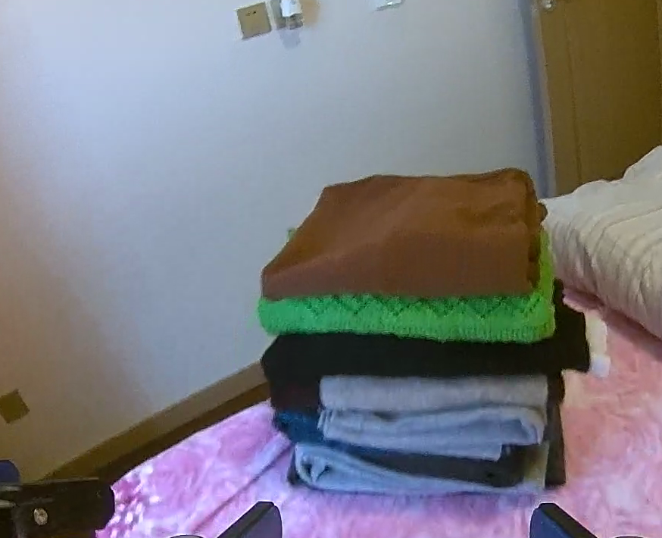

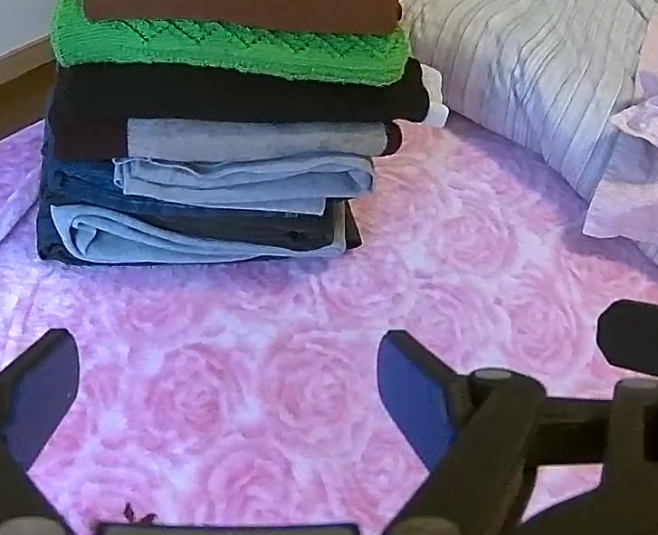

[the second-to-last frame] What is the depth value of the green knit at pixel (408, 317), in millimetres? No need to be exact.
Depth: 485 mm.

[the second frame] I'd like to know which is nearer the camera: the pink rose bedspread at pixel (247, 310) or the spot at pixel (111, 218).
The spot at pixel (111, 218), by the look of it.

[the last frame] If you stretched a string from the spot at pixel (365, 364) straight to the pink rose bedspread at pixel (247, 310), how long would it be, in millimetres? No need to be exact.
Around 130 mm, point to point.

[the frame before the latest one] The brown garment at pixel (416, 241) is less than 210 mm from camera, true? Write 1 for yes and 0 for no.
0

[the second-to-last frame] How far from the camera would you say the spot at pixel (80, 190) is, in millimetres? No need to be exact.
Depth: 1369 mm.

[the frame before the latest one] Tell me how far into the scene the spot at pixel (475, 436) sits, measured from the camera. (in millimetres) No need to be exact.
Estimated at 507 mm.

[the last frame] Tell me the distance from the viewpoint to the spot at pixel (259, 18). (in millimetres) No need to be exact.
Depth: 455 mm.

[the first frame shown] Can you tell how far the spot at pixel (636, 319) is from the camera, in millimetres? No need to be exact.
It's about 743 mm away.

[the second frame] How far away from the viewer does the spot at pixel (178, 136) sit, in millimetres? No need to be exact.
I'd say 497 mm.

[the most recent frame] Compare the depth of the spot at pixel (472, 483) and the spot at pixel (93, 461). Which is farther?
The spot at pixel (93, 461) is the farther one.

